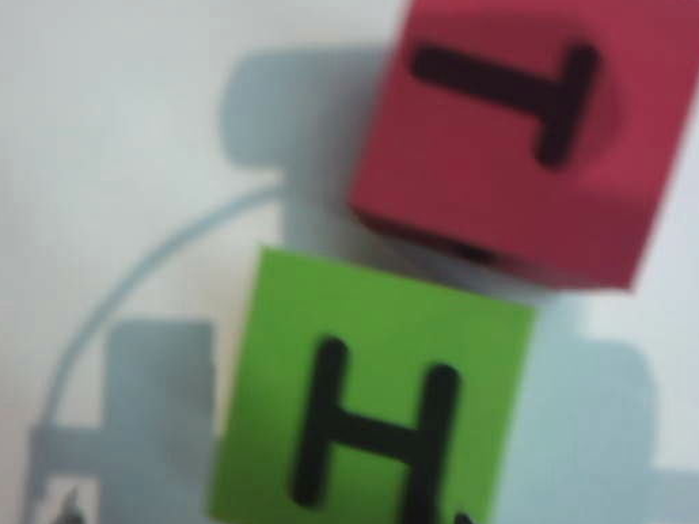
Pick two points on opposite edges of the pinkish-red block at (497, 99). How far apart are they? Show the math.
True span ≈ 5.1 cm
Edges: (389, 65), (676, 157)
Span in pixels = √((676 - 389)² + (157 - 65)²) = 301 px
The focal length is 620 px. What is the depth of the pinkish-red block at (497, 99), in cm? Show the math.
Distance from the camera = focal length × true span / span in pixels = 620 × 5.1 / 301 = 10.5 cm
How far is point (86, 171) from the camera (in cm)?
17.2
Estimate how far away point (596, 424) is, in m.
0.152
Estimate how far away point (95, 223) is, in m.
0.172
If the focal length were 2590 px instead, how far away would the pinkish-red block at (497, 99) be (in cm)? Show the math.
Distance from the camera = focal length × true span / span in pixels = 2590 × 5.1 / 301 = 43.9 cm
